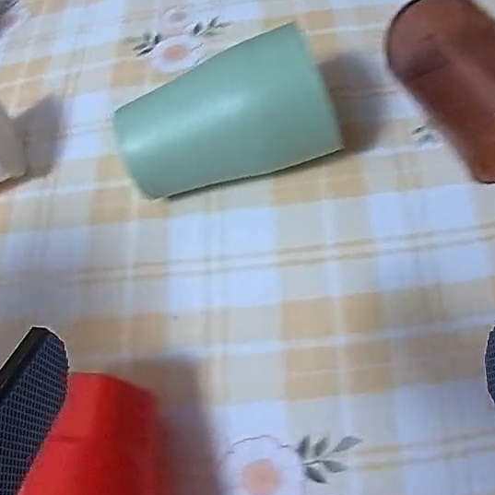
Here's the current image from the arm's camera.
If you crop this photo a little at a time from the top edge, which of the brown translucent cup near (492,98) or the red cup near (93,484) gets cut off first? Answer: the brown translucent cup
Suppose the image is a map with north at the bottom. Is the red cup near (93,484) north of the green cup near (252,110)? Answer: yes
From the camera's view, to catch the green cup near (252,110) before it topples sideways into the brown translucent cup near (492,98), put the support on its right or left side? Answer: right
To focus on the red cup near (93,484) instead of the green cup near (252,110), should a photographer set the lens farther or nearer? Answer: nearer
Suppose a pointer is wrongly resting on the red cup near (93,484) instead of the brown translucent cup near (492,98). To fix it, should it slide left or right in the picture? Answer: right
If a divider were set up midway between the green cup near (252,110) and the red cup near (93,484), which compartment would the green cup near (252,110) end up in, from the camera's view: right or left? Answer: right
